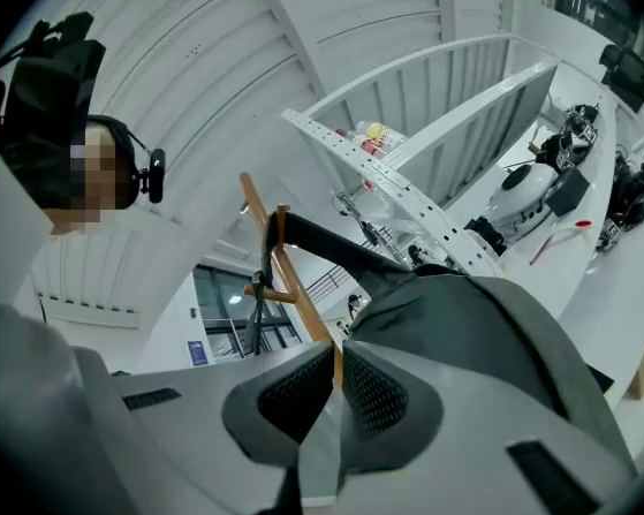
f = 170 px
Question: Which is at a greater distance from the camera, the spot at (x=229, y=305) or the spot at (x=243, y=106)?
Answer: spot at (x=229, y=305)

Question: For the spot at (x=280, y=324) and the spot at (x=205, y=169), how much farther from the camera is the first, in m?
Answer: 4.26

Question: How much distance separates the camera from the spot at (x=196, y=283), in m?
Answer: 3.88

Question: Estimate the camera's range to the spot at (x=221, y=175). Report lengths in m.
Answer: 1.43

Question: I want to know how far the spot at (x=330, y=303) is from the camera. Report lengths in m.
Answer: 6.59

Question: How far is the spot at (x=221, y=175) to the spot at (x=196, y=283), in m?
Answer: 3.60

